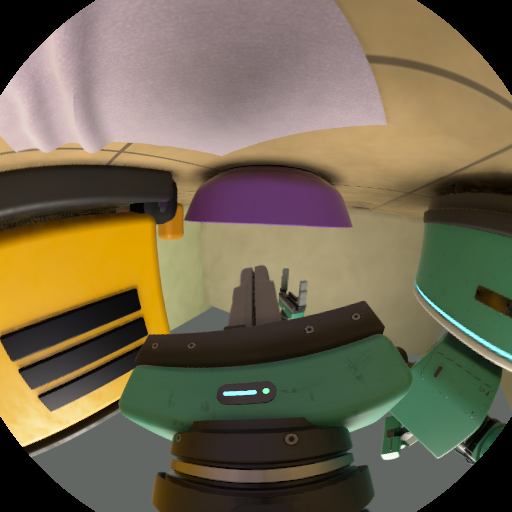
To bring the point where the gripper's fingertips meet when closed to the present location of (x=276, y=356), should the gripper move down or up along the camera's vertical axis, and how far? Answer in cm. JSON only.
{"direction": "down", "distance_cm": 1.8}

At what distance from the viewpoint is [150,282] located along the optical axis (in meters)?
0.405

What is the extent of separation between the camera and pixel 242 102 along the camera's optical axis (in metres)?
0.130

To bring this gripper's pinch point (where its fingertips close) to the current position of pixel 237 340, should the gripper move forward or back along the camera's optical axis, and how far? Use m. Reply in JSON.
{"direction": "back", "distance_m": 0.095}

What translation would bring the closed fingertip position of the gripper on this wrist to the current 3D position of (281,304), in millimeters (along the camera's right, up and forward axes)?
(87, -146, 433)

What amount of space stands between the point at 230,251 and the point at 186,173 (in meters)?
1.954

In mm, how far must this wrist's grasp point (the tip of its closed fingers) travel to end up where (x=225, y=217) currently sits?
191

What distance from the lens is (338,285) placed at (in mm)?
1776

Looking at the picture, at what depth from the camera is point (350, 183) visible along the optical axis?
47.1cm

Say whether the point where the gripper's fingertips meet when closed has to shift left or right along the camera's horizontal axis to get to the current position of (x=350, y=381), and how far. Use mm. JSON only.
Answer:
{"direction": "right", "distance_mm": 29}

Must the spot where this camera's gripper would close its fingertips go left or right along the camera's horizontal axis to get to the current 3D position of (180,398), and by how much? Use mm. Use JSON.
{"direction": "left", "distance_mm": 25}

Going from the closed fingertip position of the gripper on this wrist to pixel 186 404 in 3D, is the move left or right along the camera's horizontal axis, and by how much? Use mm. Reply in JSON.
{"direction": "left", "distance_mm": 22}

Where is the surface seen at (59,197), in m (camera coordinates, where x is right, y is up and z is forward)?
(-0.339, 0.101, 0.169)

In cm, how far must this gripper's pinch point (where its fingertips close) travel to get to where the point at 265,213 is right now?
17.2

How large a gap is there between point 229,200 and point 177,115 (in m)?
0.196

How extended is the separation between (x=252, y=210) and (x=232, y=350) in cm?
27.4

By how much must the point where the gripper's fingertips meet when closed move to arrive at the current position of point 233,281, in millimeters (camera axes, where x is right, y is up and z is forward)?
(-307, -330, 2290)

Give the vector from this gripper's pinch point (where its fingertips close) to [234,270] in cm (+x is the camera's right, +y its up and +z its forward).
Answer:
(-28.6, -17.5, 224.5)

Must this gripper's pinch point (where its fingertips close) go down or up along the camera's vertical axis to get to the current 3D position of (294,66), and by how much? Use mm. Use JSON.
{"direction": "up", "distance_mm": 150}

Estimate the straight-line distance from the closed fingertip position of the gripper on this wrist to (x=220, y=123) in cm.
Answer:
18.2
